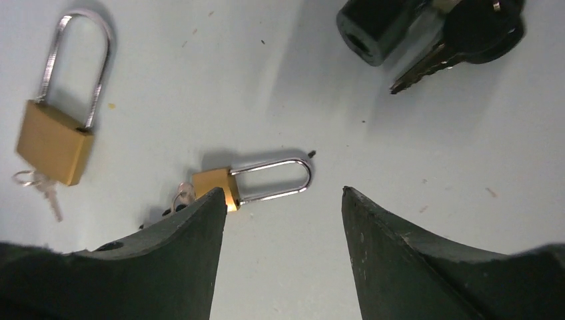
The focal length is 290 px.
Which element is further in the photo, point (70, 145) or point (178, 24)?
point (70, 145)

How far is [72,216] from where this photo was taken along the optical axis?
24.0cm

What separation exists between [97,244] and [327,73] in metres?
0.230

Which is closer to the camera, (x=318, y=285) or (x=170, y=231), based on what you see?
(x=170, y=231)

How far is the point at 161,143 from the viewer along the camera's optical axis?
0.207 metres

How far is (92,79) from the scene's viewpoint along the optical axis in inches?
8.31

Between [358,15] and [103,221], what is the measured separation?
0.785ft

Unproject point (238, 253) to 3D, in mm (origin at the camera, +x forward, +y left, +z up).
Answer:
(208, 34, -66)

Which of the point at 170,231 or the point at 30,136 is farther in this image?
the point at 30,136

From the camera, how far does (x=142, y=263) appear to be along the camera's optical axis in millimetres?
62

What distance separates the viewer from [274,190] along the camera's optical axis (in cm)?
19.3

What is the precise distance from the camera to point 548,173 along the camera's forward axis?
0.154m

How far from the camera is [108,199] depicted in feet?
0.745

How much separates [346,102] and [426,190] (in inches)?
2.80

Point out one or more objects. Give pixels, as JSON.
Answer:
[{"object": "small padlock", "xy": [214, 184]}]

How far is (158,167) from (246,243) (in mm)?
85

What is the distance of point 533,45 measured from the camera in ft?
0.478

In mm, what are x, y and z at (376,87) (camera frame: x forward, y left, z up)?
(167, -53, 43)
